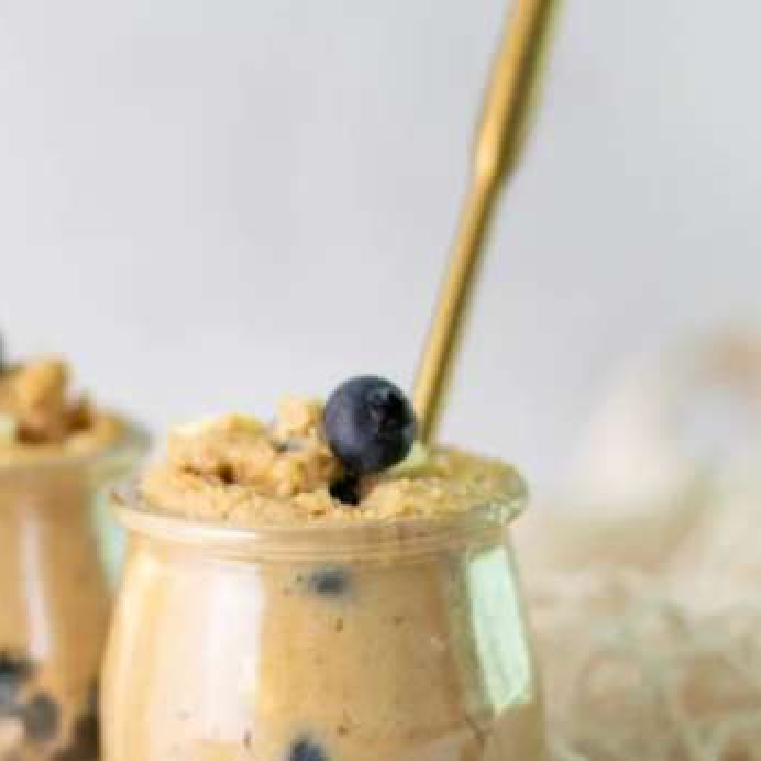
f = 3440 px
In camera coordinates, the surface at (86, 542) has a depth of 581 mm.
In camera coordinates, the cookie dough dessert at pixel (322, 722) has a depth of 521 mm.
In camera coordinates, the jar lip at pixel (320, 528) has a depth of 515 mm.
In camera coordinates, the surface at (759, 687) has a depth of 602 mm.
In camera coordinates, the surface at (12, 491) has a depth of 573 mm.
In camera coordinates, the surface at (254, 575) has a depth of 523 mm.
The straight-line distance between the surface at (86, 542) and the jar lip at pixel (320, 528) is 76 mm.
